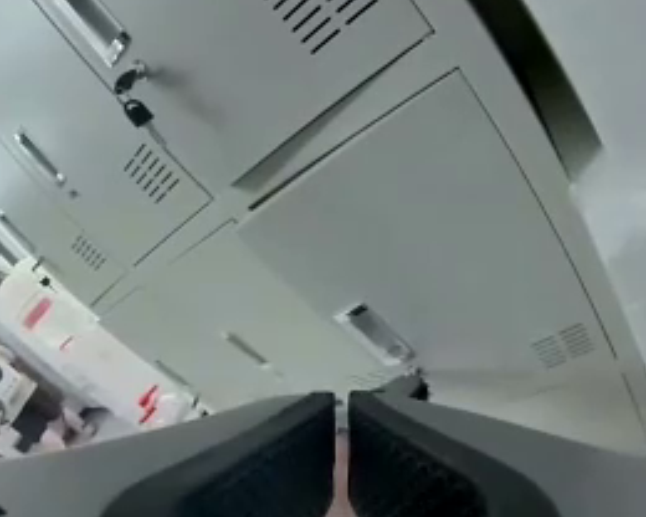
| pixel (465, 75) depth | 0.239 meters |
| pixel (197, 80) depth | 0.303 meters |
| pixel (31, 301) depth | 1.491 meters |
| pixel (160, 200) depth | 0.445 meters |
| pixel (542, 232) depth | 0.306 meters |
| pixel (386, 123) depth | 0.284 meters |
